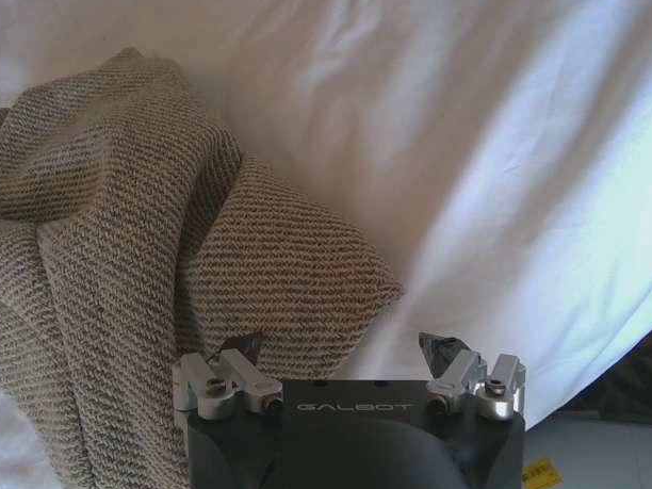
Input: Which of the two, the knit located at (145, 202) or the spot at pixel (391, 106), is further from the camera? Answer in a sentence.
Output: For the knit located at (145, 202) versus the spot at pixel (391, 106), the deeper object is the spot at pixel (391, 106).
